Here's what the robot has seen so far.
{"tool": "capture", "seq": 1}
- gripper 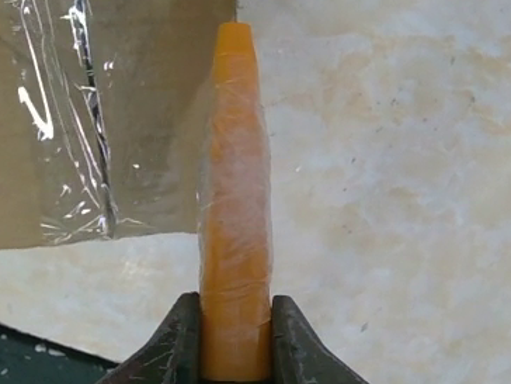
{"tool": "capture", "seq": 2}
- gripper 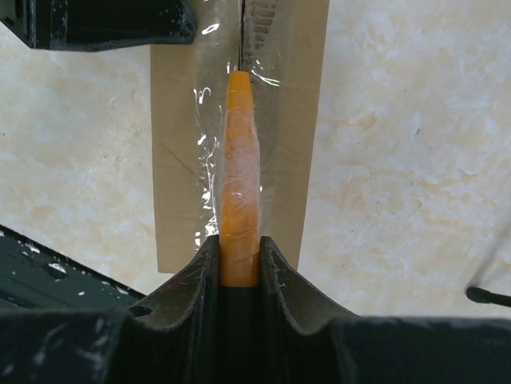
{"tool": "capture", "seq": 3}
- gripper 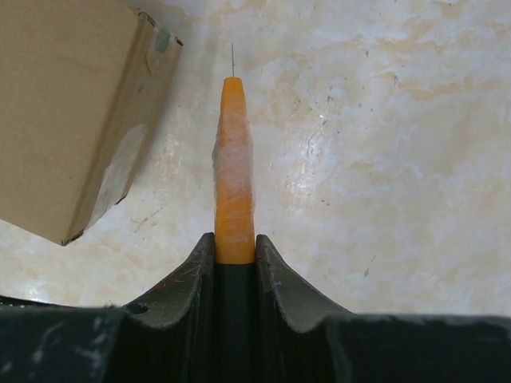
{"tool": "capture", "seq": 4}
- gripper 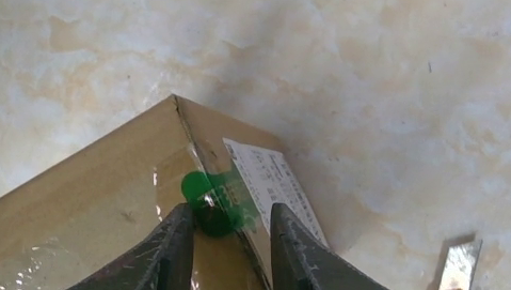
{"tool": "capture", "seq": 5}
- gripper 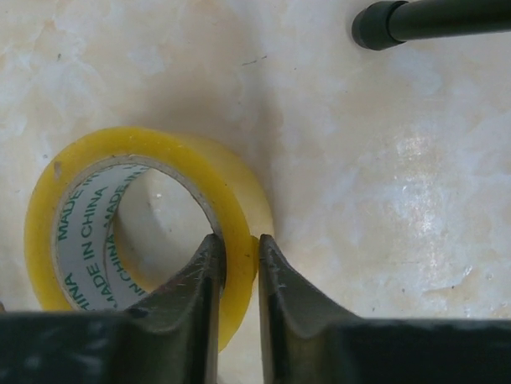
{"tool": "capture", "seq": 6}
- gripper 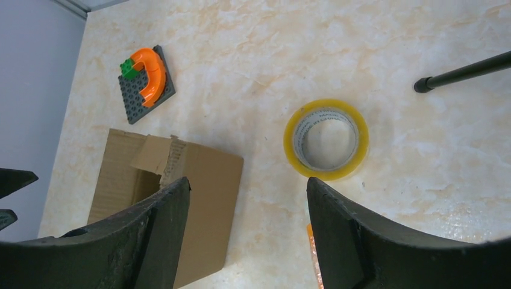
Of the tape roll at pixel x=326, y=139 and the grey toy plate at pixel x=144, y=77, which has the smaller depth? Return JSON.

{"estimate": "tape roll"}

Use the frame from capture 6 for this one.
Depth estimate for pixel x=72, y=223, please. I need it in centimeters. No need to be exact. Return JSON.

{"estimate_cm": 58}

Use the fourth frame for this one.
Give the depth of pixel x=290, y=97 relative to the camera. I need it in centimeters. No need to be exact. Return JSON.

{"estimate_cm": 33}

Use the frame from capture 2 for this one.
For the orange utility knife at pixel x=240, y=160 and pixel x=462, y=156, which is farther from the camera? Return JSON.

{"estimate": "pixel x=462, y=156"}

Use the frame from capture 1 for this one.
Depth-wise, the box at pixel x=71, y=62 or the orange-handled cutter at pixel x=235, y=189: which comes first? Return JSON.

{"estimate": "orange-handled cutter"}

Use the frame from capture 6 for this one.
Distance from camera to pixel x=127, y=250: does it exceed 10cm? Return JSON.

{"estimate": false}

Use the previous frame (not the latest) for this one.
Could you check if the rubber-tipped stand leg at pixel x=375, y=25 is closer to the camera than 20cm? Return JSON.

{"estimate": true}

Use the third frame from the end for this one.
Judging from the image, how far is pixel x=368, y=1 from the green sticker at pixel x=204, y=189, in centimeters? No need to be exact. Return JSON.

{"estimate_cm": 22}

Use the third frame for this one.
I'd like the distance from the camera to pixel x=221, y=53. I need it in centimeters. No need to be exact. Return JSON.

{"estimate_cm": 25}

